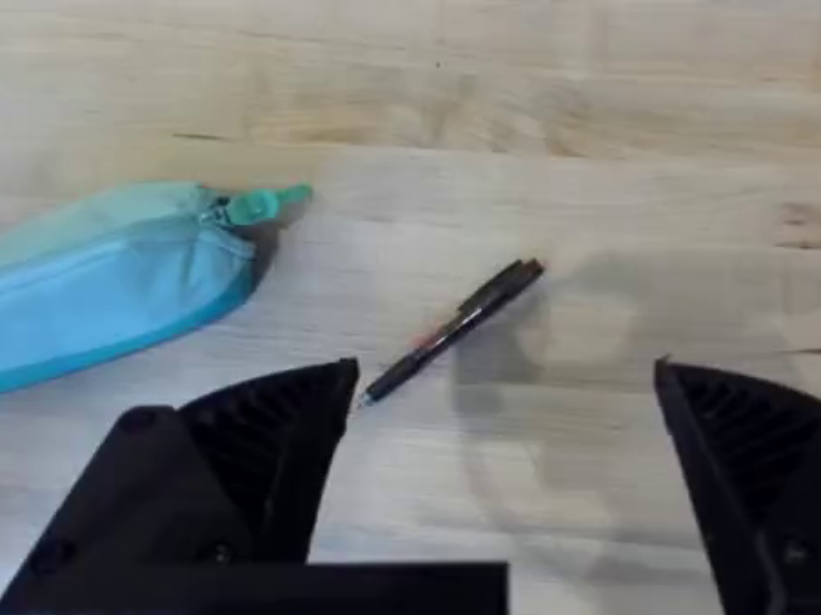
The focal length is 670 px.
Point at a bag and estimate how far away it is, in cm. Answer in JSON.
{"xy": [115, 273], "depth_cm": 33.2}
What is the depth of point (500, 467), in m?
0.40
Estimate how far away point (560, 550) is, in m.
0.39
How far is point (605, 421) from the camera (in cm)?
39.1
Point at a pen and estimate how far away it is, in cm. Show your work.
Pixel: (502, 289)
Opposite edges: (360, 397), (537, 261)
Apparent size = sqrt((537 - 360)**2 + (397 - 261)**2) = 223 px
True size ~ 13.3 cm
Depth = focal length * true size / apparent size = 670 * 13.3 / 223 = 40.0 cm
